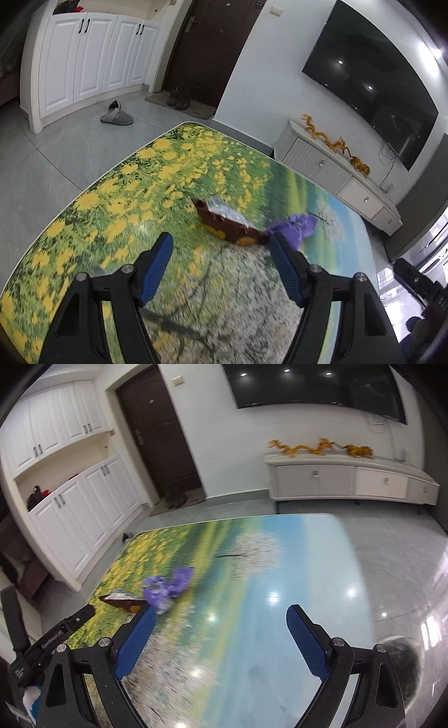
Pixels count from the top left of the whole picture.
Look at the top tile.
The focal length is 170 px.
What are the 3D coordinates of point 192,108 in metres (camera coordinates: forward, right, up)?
(1.773, -0.323, 0.906)

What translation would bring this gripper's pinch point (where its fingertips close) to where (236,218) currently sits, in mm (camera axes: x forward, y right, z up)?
(59, 16, 2)

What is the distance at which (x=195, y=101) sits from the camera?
1975mm

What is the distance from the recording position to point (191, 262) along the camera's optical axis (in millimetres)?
170

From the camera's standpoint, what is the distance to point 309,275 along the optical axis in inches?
2.63

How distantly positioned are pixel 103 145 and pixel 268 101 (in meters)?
1.280

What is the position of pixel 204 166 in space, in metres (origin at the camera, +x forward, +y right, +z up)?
(0.295, -0.031, 0.038)

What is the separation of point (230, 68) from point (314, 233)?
1.999m

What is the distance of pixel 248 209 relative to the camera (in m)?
0.258

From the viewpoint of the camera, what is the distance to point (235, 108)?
1383mm

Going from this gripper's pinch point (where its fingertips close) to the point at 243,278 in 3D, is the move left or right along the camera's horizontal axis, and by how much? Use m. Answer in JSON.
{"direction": "right", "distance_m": 0.026}

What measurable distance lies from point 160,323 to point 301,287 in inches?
5.05

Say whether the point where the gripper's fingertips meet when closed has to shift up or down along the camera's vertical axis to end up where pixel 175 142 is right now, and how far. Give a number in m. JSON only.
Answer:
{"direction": "up", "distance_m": 0.125}

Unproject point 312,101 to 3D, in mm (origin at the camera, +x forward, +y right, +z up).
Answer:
(1124, 741, 707)

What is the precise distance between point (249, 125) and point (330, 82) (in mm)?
815

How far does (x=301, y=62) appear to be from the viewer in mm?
961

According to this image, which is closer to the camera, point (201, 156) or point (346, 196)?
point (201, 156)

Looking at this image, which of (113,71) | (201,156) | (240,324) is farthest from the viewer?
(113,71)

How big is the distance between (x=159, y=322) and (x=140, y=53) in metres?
2.216

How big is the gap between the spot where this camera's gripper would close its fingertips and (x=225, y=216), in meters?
0.054

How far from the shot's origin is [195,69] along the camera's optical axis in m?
1.735

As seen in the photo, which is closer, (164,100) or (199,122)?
(199,122)

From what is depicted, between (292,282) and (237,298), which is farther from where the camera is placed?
(237,298)

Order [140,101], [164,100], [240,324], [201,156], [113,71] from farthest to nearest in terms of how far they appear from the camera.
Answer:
[164,100] → [140,101] → [113,71] → [201,156] → [240,324]

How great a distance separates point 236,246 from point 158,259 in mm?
136

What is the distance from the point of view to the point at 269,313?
15.1cm

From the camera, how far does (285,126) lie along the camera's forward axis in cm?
132.5
